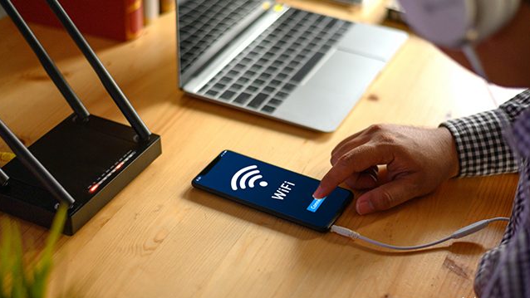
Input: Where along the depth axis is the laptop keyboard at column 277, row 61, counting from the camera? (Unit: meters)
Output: 1.313 m
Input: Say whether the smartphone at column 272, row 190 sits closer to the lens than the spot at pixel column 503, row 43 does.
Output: No
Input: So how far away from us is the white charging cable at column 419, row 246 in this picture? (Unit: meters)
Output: 1.063 m
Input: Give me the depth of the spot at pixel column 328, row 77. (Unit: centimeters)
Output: 129.5 cm
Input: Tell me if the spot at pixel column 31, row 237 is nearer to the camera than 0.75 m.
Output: No
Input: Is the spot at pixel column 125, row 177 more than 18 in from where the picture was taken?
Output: Yes
